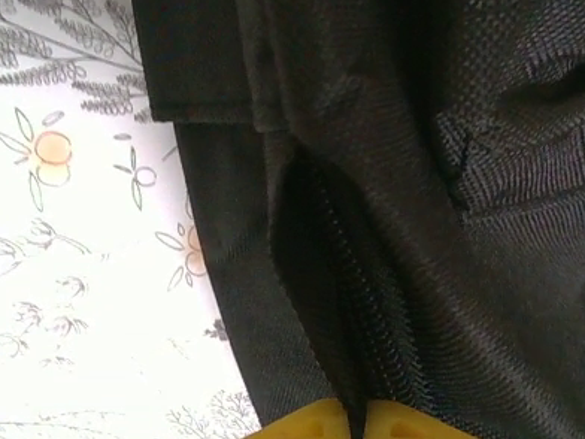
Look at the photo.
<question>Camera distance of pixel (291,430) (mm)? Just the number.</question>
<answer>80</answer>
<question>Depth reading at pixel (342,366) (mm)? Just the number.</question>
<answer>86</answer>
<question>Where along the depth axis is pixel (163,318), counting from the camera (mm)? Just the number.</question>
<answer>216</answer>
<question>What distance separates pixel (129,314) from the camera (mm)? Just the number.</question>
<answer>211</answer>
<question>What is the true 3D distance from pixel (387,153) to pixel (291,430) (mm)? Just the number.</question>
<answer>41</answer>
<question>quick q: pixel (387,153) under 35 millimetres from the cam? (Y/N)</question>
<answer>N</answer>
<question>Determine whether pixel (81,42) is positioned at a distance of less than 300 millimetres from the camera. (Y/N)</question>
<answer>Y</answer>
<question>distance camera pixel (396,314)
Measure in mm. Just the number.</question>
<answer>88</answer>
